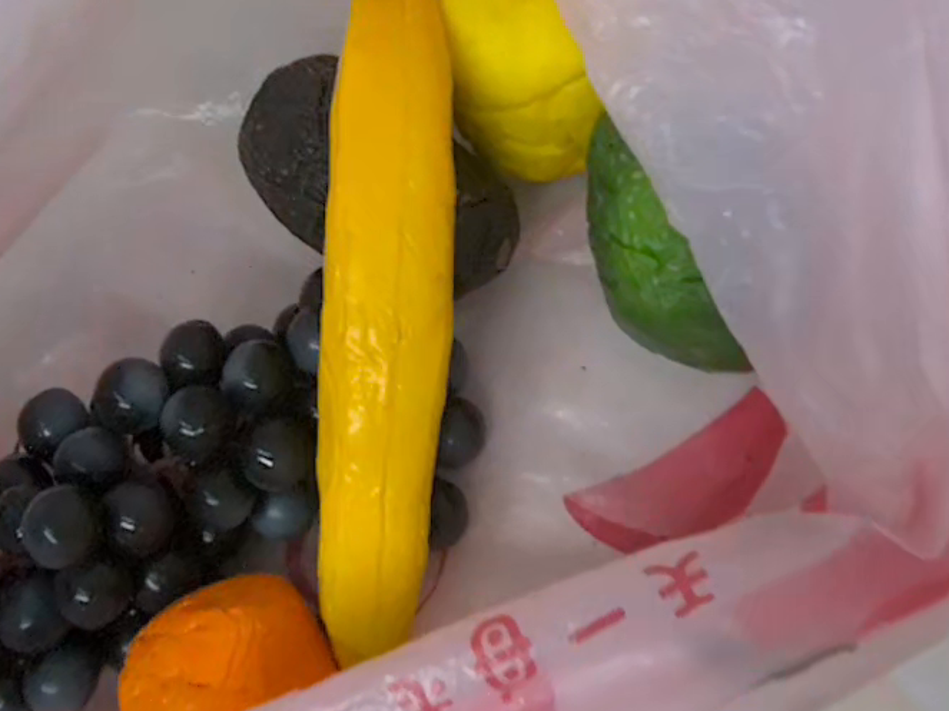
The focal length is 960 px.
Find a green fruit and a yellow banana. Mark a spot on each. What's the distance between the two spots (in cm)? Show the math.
Green fruit: at (647, 251), depth ≈ 23.0 cm
Yellow banana: at (385, 312), depth ≈ 22.6 cm
Gap across the image ≈ 6.4 cm
Depth gap = 23.0 − 22.6 = 0.4 cm
Total distance = √(gap across the image² + depth gap²) = √(6.4² + 0.4²) = 6.4 cm
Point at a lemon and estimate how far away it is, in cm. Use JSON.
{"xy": [504, 43], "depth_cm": 25.3}
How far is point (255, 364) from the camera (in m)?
0.250
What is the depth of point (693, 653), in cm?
18.1
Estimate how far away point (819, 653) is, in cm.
17.6
